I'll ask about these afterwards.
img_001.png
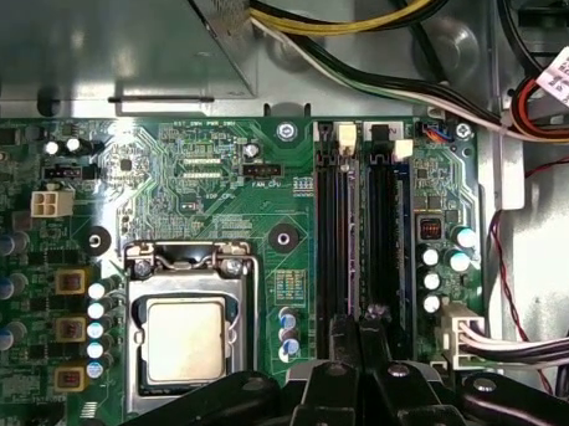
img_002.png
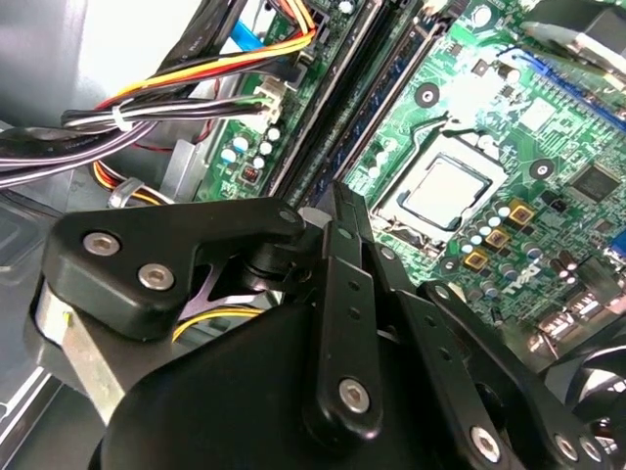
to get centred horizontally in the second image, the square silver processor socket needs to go left.
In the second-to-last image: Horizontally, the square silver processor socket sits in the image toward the left.
